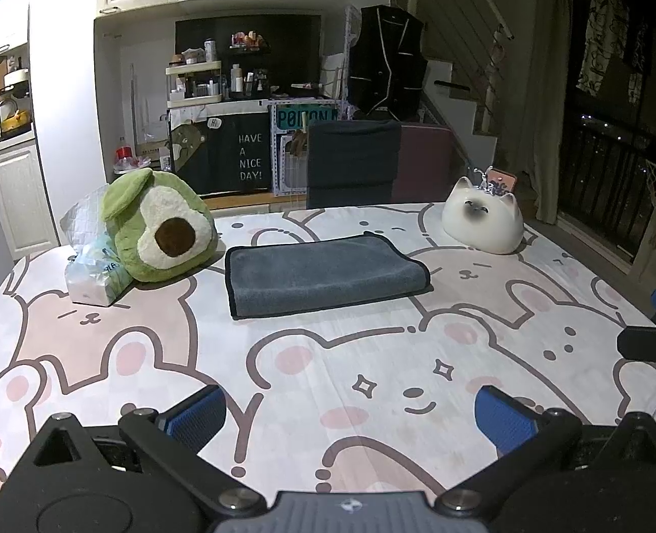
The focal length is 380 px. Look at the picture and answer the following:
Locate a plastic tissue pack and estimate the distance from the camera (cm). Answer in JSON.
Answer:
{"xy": [91, 273], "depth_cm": 49.2}

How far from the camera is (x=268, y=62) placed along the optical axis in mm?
2121

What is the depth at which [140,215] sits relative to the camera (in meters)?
0.537

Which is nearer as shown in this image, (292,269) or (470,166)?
(292,269)

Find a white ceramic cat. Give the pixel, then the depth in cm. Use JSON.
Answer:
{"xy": [486, 222], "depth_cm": 67.7}

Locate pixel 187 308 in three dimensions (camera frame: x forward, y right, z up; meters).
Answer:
(0.524, -0.205, -0.057)

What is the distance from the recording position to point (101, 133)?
1.826m

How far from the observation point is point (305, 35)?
87.18 inches

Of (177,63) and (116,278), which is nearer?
(116,278)

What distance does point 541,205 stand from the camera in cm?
284.1

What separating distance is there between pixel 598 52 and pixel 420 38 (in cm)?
109.6

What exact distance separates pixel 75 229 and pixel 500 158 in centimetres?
322.0

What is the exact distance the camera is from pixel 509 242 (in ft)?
2.224

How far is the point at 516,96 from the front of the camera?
2668 mm

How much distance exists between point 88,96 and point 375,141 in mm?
1630

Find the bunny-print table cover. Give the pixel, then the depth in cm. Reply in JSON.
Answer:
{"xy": [352, 357], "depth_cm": 44.7}

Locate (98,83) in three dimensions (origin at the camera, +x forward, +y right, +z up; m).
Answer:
(1.696, -1.323, 1.080)

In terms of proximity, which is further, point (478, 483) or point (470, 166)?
point (470, 166)

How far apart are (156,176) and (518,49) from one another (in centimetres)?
308.9

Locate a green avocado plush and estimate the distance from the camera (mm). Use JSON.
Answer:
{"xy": [159, 230], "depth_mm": 549}

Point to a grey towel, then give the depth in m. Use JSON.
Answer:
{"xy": [324, 273], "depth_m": 0.584}

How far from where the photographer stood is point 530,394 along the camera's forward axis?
1.278 ft
